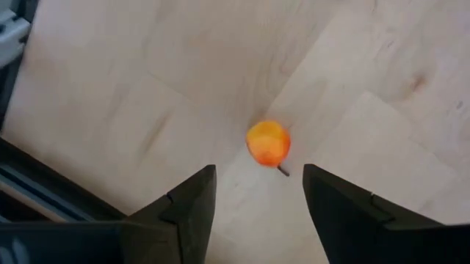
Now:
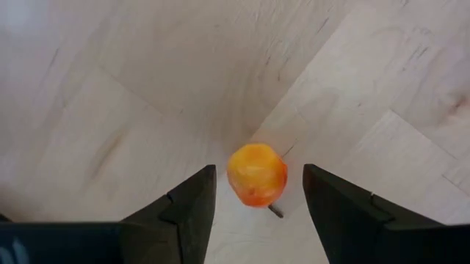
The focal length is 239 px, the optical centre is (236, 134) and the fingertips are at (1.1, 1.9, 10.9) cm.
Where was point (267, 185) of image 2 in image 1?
[276, 150]
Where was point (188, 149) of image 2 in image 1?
[216, 128]
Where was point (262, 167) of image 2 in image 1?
[272, 138]
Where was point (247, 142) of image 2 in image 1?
[260, 120]
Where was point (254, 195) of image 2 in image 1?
[266, 157]
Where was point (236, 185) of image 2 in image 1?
[254, 151]
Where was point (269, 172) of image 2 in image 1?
[277, 141]
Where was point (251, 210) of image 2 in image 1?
[264, 171]
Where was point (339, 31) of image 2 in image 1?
[326, 32]
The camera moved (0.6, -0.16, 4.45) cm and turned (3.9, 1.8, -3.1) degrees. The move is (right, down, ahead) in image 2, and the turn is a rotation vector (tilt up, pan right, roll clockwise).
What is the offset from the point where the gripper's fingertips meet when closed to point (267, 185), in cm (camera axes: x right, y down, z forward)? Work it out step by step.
In image 1: (276, 150)
Lens distortion: small, but the parallax is too slight for a reliable depth
Depth ≈ 11.3 cm
Right of the camera = (x - centre x) · depth / focal length = (267 - 236) · 11.3 / 239 = 1.5 cm
Down from the camera = (y - centre y) · depth / focal length = (185 - 134) · 11.3 / 239 = 2.4 cm
From the fingertips = (right, down, depth) - fingertips = (1.5, 2.4, 11.3) - (1.1, 1.9, 10.9) = (0.4, 0.5, 0.4) cm
If I closed now, would that point be between the fingertips? yes
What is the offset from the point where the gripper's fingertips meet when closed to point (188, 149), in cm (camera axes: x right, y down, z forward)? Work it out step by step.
In image 1: (216, 128)
Lens distortion: small
Corrected for the turn = (216, 128) rotated by (-3.9, -1.8, 3.1) degrees = (208, 143)
Shift in x = 208 - 188 = 20 px
Pixels from centre = 208 - 236 = -28 px
Depth = (focal length · move right - pixels from centre · move ahead) / shift = (239 · 0.6 - (-28) · 4.45) / 20 = (143.4 - (-124.6)) / 20 = 268 / 20 = 13.4 cm
Right of the camera = (x - centre x) · depth / focal length = (188 - 236) · 13.4 / 239 = -2.7 cm
Down from the camera = (y - centre y) · depth / focal length = (149 - 134) · 13.4 / 239 = 0.8 cm
From the fingertips = (right, down, depth) - fingertips = (-2.7, 0.8, 13.4) - (1.1, 1.9, 10.9) = (-3.8, -1.1, 2.5) cm
If I closed now, would that point be between the fingertips? no
